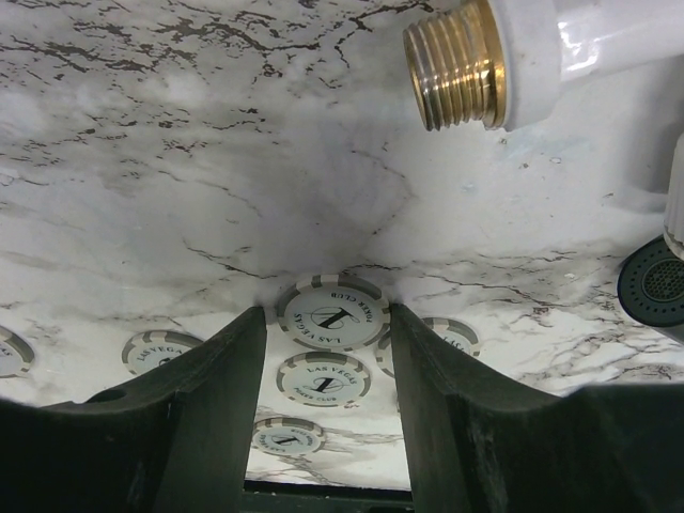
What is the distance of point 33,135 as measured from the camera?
10.4 centimetres

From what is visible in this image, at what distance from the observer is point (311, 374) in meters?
0.175

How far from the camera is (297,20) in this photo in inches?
3.38

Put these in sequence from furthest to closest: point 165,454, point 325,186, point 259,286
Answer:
point 259,286
point 325,186
point 165,454

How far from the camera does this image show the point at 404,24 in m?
0.086

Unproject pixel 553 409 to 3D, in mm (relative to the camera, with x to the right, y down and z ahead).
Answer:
(20, 14, 39)

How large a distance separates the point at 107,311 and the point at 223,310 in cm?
4.3

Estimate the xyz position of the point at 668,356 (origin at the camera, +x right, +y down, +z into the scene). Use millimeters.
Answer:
(131, 40, 168)

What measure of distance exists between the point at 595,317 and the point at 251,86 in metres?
0.140

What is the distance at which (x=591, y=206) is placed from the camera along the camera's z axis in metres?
0.118

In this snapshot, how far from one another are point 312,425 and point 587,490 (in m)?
0.190

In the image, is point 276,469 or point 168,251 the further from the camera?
point 276,469

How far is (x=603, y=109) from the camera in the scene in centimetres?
9.8

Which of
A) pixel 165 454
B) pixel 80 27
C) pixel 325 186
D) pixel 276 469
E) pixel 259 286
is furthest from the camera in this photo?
pixel 276 469

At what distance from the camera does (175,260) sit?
13.3 centimetres

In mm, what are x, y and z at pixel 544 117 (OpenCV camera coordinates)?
(36, -26, 75)

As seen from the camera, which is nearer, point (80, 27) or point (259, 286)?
point (80, 27)

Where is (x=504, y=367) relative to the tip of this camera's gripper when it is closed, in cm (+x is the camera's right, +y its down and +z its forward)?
(7.3, 2.5, 2.5)

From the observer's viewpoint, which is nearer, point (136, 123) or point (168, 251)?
point (136, 123)

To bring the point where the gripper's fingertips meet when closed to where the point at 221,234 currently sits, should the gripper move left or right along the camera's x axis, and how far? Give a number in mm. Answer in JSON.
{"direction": "left", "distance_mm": 31}

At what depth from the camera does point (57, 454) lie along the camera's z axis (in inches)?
1.80

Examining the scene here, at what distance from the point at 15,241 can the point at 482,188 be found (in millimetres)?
140

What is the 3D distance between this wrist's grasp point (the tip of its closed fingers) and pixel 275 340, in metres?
0.026

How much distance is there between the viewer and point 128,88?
96mm

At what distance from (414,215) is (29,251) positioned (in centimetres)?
12.0

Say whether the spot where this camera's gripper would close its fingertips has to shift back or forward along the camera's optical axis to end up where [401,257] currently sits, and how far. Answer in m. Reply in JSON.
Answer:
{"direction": "back", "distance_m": 0.018}

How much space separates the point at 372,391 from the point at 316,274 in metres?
0.078
